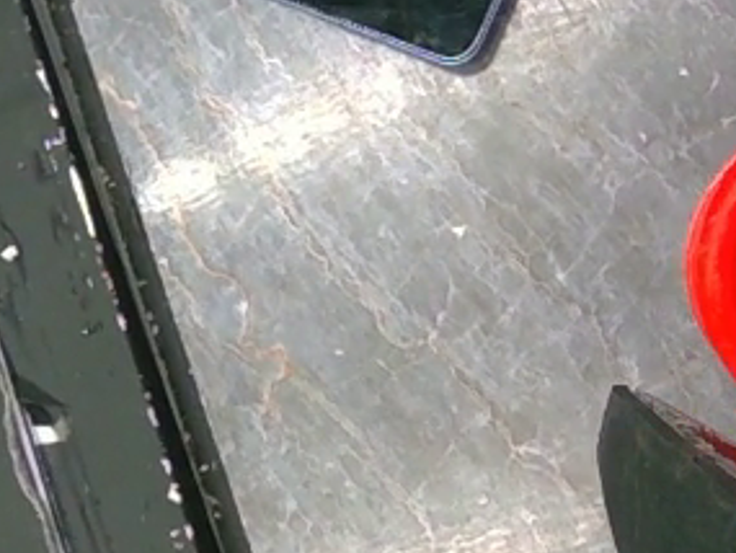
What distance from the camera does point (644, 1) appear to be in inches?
15.86

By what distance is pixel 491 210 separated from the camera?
1.376ft

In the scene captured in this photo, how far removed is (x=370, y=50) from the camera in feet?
1.424

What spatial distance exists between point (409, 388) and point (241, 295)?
7.9 cm

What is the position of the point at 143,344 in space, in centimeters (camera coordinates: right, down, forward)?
(-9.5, 2.9, 46.4)

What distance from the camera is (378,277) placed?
17.03 inches

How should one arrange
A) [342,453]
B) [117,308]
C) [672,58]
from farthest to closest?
[117,308]
[342,453]
[672,58]

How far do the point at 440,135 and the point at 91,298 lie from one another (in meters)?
0.165

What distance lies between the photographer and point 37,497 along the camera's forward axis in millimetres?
473

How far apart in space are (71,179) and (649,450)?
38.3cm

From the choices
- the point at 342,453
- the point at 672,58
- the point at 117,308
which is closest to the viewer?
the point at 672,58

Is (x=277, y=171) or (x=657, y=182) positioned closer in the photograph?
(x=657, y=182)

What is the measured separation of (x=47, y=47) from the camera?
0.481 meters

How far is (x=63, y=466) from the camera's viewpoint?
1.556ft

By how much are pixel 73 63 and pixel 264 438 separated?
0.182m

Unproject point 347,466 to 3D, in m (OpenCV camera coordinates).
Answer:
(-0.009, 0.074, 0.437)

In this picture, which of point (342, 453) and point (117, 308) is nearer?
point (342, 453)

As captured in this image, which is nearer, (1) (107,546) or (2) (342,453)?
(2) (342,453)

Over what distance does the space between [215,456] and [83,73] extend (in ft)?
0.571

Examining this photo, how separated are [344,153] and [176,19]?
0.309ft

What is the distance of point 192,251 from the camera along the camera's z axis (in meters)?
0.457

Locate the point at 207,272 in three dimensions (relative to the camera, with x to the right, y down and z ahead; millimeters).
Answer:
(-66, -2, 455)

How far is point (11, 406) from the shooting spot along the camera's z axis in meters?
0.477
